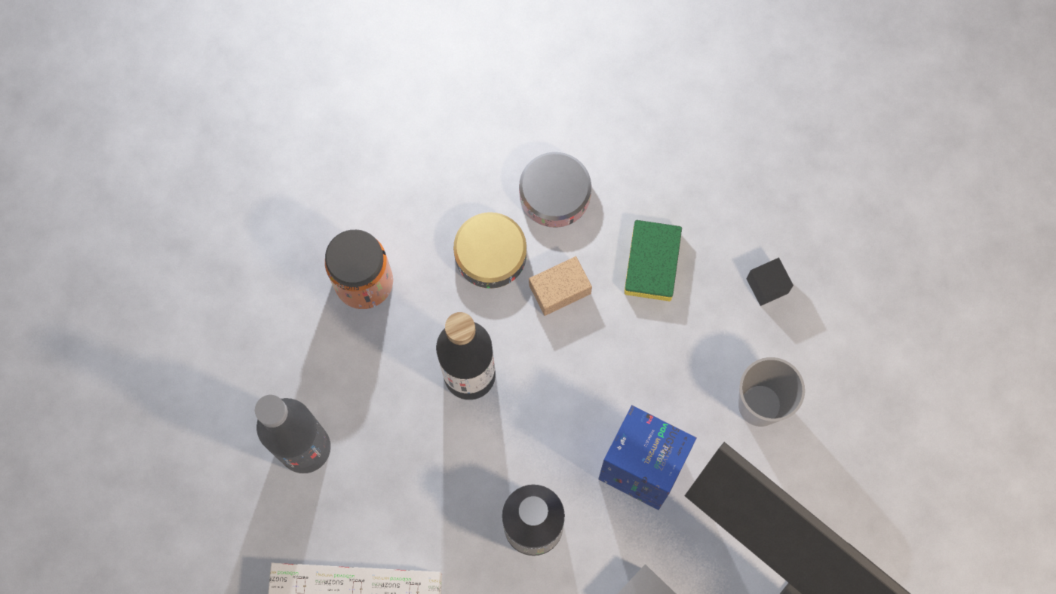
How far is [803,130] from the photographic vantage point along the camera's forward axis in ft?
5.938

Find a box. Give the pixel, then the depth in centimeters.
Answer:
(560, 286), 172.6 centimeters

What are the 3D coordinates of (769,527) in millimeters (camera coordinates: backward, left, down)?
(-1434, -230, 220)

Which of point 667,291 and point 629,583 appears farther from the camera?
point 667,291

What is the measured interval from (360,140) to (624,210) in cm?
32.9

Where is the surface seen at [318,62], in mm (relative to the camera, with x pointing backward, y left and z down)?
(-1836, 256, -287)

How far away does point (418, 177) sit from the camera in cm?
179.7

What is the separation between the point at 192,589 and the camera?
5.488 feet

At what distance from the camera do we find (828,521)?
5.540 feet

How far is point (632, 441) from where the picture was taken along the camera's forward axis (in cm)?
156.7

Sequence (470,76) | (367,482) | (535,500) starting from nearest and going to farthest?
(535,500) < (367,482) < (470,76)

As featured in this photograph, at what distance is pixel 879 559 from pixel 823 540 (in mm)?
392

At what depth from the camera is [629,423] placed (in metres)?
1.572

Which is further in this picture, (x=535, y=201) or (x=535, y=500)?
(x=535, y=201)

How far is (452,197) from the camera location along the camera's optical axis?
5.873ft

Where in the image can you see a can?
(490, 250)

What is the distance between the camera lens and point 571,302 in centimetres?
175.1

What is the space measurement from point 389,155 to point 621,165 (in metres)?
0.279

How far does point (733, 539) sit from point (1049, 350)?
431 mm
